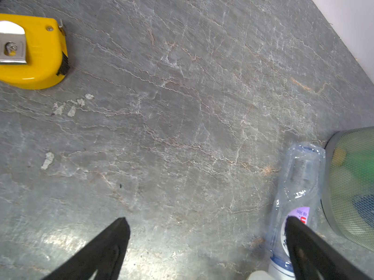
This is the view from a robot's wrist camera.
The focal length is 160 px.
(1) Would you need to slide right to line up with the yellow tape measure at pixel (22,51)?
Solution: no
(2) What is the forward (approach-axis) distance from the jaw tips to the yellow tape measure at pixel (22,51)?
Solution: The along-axis distance from the fingertips to the yellow tape measure at pixel (22,51) works out to 3.3 inches.
